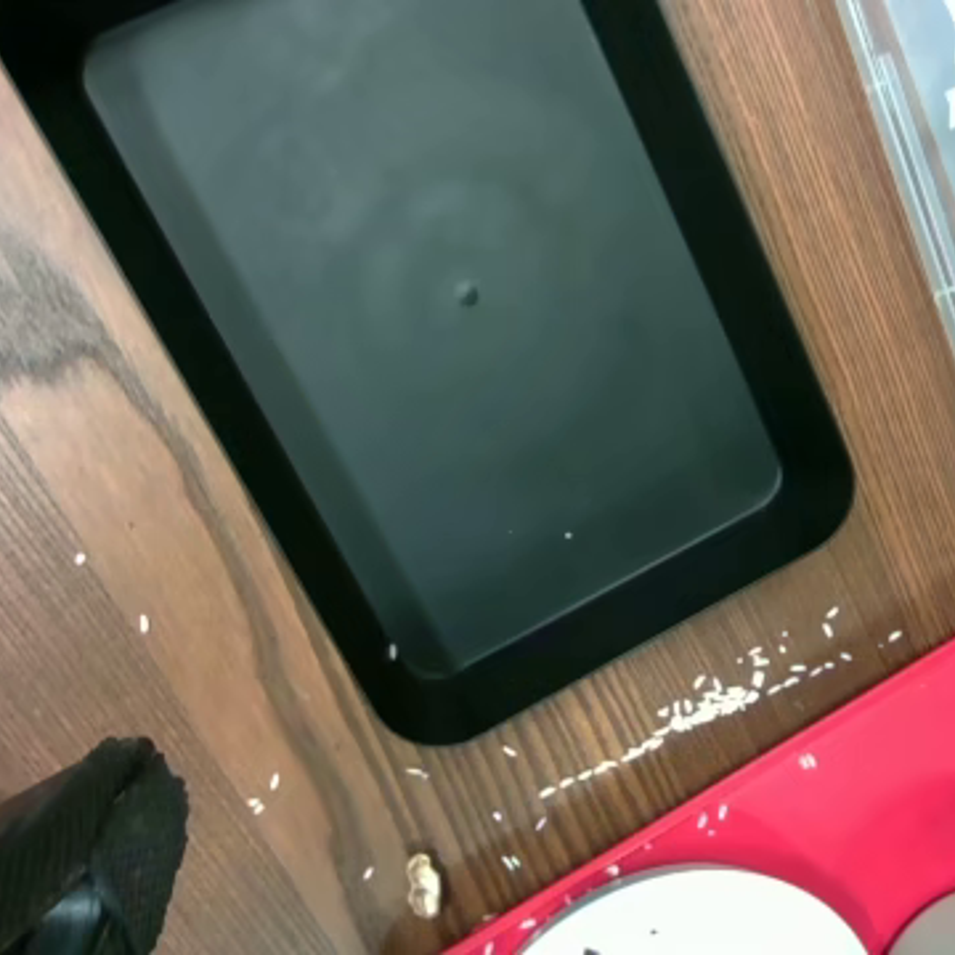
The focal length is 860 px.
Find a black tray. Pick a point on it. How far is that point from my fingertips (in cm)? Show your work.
Where the fingertips would meet: at (585, 784), depth ≈ 9.5 cm
Black tray: at (407, 184), depth ≈ 30.2 cm
Forward = object depth - fingertip depth = 30.2 - 9.5 = 20.7 cm
Right of the fingertips ≈ -6.5 cm
Down from the fingertips ≈ -13.8 cm
Total distance = sqrt(forward^2 + right^2 + down^2) = sqrt(20.7^2 + (-6.5)^2 + (-13.8)^2) = 25.7 cm
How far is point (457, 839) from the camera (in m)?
0.34
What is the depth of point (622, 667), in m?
0.34
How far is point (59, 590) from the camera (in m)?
0.30
